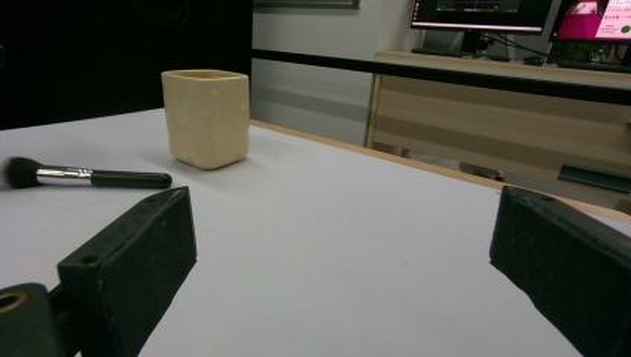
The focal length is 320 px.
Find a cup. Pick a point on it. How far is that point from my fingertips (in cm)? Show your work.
Where the fingertips would meet: pixel (340, 197), depth ≈ 11.2 cm
Cup: pixel (207, 92), depth ≈ 35.8 cm
Ahead = object depth − fingertip depth = 35.8 − 11.2 = 24.6 cm
Right of the fingertips ≈ -12.8 cm
Down from the fingertips ≈ -10.1 cm
Straight-line distance = √(ahead² + right² + down²) = √(24.6² + (-12.8)² + (-10.1)²) = 29.5 cm
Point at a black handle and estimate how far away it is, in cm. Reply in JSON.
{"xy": [103, 179], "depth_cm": 33.4}
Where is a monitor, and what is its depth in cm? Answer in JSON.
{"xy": [476, 17], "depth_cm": 156.8}
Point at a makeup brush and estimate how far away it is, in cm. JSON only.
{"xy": [24, 174], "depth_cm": 32.1}
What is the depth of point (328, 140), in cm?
58.2
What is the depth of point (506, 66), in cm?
121.5
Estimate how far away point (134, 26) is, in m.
1.04
